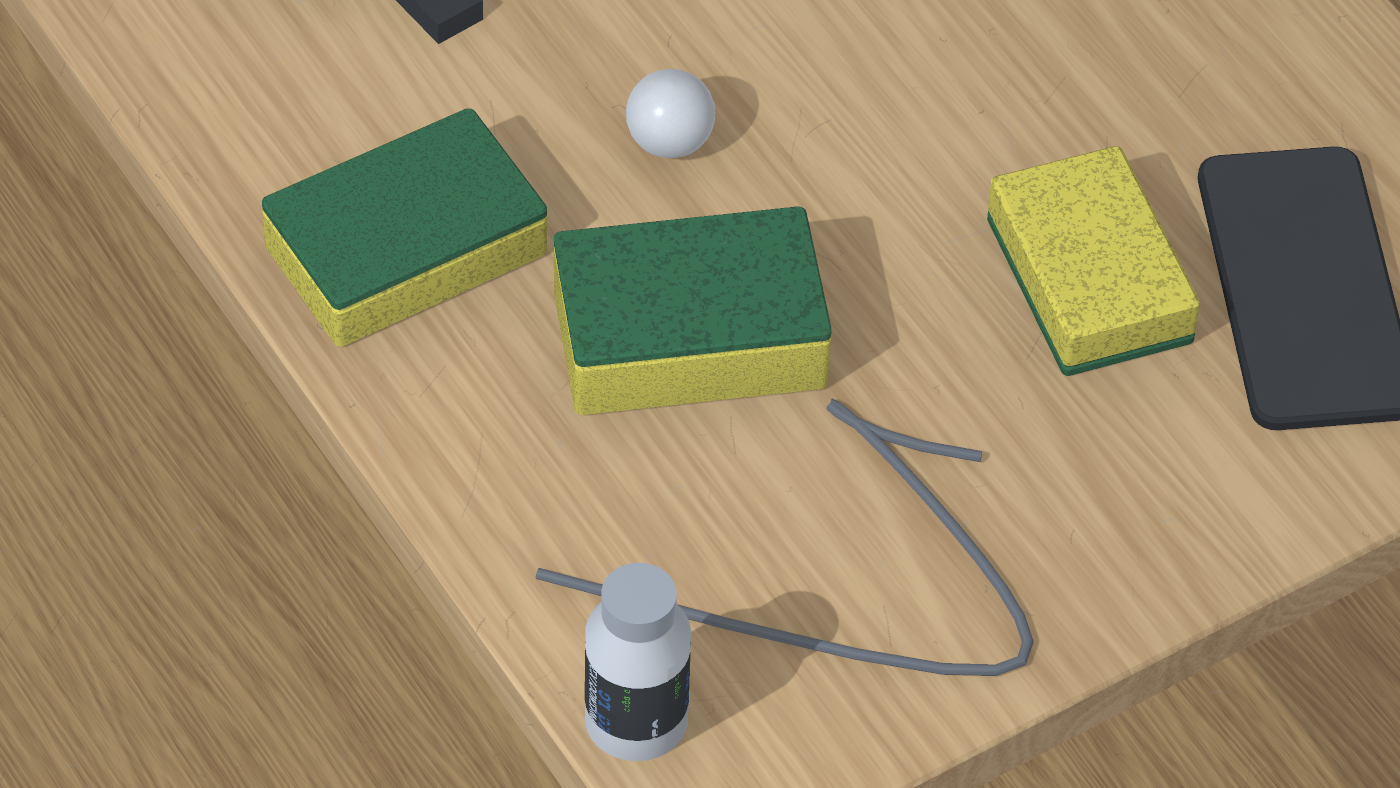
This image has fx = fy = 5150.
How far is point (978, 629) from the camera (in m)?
2.153
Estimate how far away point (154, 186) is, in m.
2.295
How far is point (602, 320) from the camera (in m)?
2.197
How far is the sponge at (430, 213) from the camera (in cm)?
225.3
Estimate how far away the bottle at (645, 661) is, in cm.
208.0
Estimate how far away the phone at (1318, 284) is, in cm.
235.5
